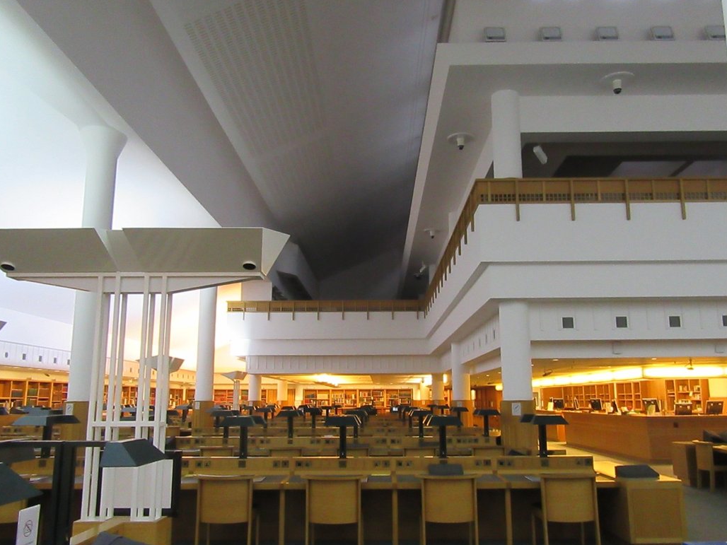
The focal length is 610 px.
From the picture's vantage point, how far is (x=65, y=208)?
10562 mm

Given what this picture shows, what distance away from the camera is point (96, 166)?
26.4ft

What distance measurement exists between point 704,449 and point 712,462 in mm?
250

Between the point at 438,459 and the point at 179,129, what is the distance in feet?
21.2

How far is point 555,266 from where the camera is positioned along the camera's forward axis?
7.98 metres

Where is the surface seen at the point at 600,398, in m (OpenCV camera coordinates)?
(6.50, 3.45, 16.63)

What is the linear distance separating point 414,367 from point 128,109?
42.3 ft

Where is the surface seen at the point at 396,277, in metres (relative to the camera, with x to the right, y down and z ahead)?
(1.63, 0.25, 30.25)

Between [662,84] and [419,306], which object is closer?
[662,84]

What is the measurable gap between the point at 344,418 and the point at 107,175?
4669 mm

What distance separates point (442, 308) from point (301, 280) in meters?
10.5

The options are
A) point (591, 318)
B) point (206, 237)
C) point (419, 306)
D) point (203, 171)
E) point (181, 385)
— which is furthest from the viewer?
point (181, 385)

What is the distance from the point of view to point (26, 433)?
10.2 m

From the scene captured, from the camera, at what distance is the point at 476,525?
468 cm

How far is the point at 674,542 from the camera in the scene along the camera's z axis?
15.3 ft

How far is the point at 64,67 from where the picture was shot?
666 centimetres

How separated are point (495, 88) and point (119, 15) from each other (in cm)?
508

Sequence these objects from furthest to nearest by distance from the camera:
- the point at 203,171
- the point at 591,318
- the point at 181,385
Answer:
the point at 181,385 → the point at 203,171 → the point at 591,318

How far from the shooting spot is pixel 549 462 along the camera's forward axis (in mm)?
5572

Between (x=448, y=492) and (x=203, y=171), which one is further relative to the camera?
(x=203, y=171)

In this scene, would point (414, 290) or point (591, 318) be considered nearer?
point (591, 318)

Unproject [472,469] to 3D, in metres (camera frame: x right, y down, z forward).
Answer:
(1.01, 1.84, 5.67)

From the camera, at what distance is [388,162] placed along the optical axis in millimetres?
16958
